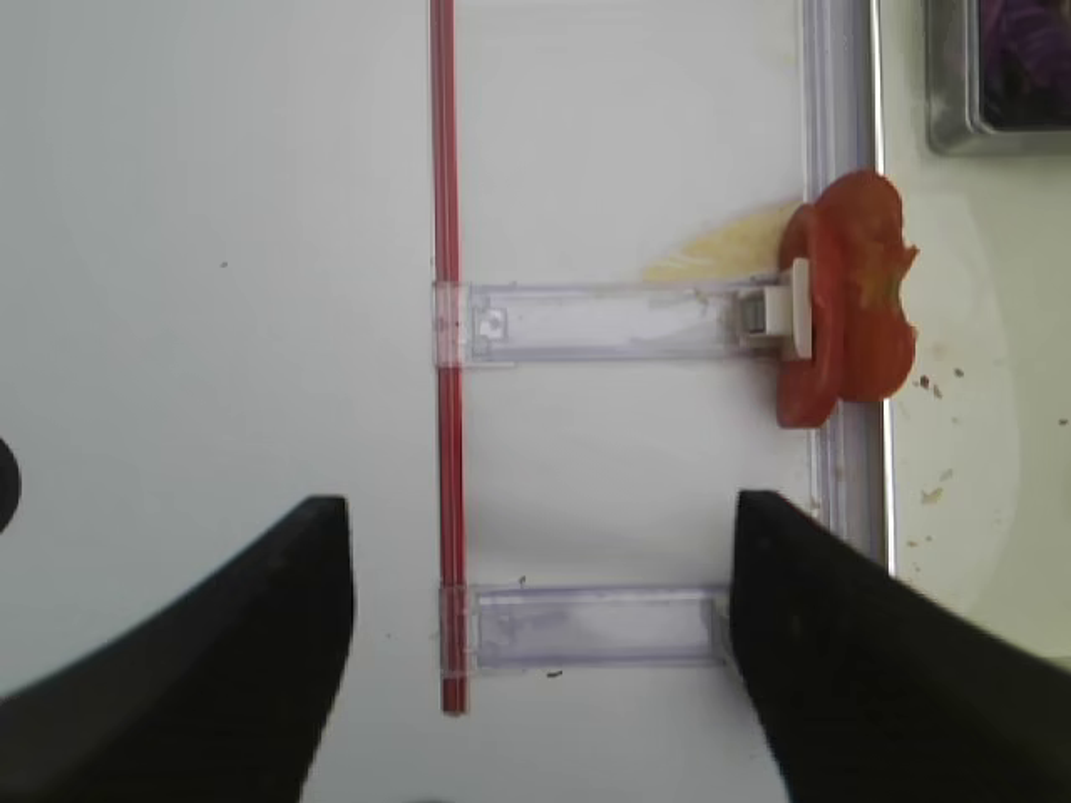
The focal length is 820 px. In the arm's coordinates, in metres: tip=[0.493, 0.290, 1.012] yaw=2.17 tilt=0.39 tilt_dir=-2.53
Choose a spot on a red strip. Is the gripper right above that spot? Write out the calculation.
Red strip: at (444, 96)
Going straight down, the gripper lands at: (538, 435)
Gap right in the image: about -0.041 m
Gap up in the image: about 0.151 m
Image right, in the arm's axes = (cos(yaw), sin(yaw)) = (cos(2.17), sin(2.17)) = (-0.564, 0.826)
Image up, in the arm's axes = (-sin(yaw), cos(yaw)) = (-0.826, -0.564)
Move = gap right * image right + gap up * image up = -0.041 * (-0.564, 0.826) + 0.151 * (-0.826, -0.564) = (-0.102, -0.119) m
Target = tip + move = (0.493, 0.290) + (-0.102, -0.119) = (0.391, 0.171) m
Distance to move = sqrt((-0.102)^2 + (-0.119)^2) = 0.157 m
Lined up (within 0.02 m)? 0.157 >= 0.02, so no
